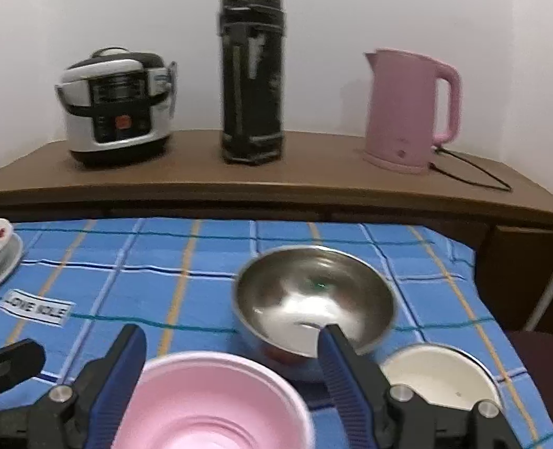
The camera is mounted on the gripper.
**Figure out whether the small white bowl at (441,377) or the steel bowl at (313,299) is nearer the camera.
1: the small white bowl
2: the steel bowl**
1

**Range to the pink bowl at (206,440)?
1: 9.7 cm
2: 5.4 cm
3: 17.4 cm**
3

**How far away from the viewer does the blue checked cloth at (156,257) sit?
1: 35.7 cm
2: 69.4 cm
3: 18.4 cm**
1

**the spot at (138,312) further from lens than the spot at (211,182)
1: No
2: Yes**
1

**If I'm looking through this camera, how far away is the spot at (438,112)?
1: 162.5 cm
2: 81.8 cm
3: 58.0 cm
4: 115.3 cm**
2

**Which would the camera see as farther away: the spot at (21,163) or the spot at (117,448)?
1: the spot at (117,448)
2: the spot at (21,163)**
2

